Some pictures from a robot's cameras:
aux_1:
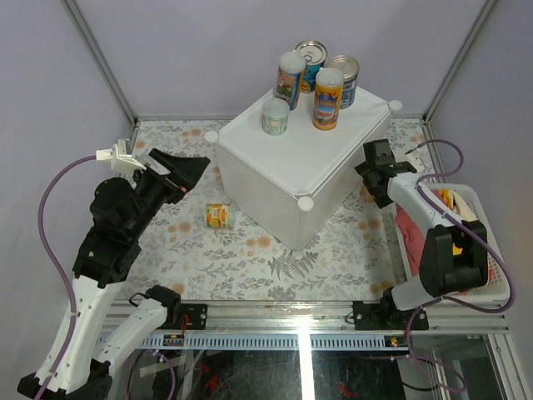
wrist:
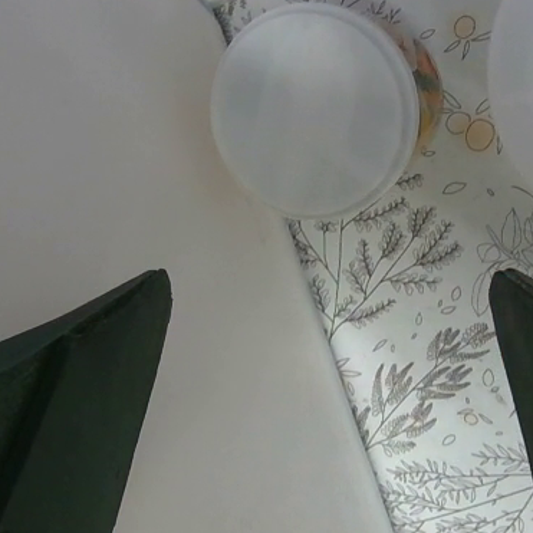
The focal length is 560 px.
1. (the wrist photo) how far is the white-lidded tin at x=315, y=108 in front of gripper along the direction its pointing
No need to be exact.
2 inches
